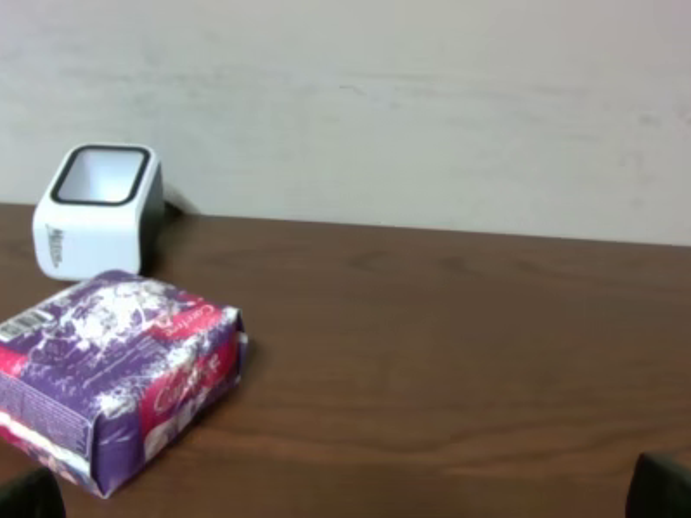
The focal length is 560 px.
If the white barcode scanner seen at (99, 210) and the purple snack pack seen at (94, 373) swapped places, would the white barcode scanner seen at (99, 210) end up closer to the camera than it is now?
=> yes
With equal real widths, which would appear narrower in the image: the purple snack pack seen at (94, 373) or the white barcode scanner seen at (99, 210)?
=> the white barcode scanner
